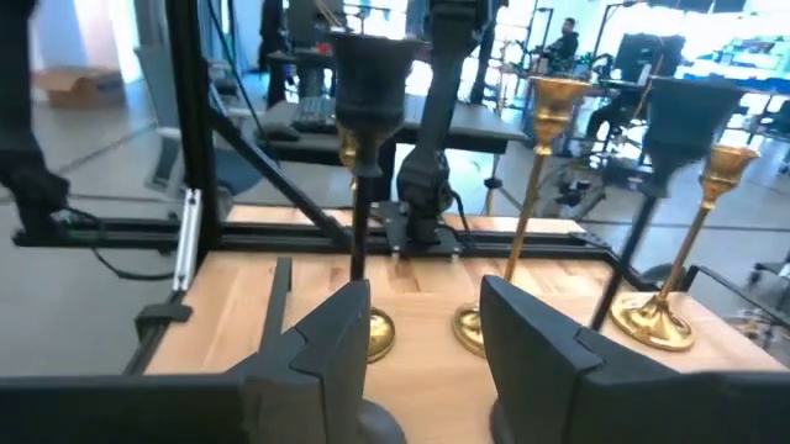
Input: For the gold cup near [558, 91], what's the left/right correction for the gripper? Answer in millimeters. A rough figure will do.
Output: right: 85 mm
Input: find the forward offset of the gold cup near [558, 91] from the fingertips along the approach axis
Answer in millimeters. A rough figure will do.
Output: approx. 145 mm
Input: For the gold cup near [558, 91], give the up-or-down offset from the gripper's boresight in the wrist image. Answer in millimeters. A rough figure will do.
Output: up: 47 mm
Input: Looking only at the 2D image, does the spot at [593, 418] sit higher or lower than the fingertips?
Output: lower
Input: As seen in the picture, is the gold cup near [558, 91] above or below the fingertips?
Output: above
